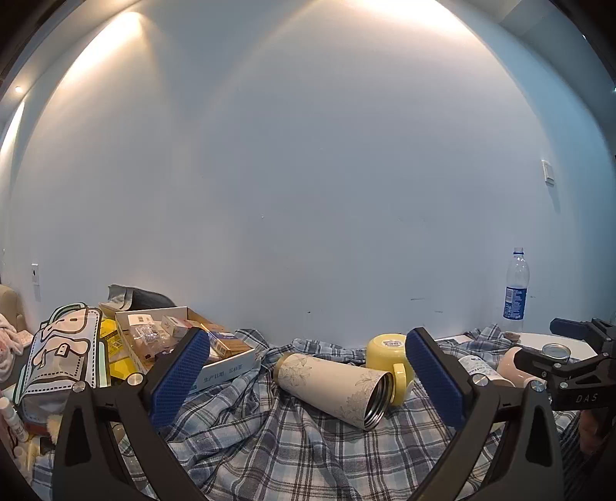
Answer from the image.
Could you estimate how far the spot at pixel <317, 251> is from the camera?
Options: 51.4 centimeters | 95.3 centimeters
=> 51.4 centimeters
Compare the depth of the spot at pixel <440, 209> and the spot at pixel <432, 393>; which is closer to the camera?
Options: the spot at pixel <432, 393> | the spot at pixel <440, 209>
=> the spot at pixel <432, 393>
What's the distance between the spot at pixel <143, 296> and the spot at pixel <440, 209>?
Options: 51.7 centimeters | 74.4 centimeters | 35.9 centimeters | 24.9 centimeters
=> 74.4 centimeters
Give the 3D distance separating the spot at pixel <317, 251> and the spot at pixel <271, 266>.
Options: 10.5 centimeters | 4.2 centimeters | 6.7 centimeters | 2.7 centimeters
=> 10.5 centimeters
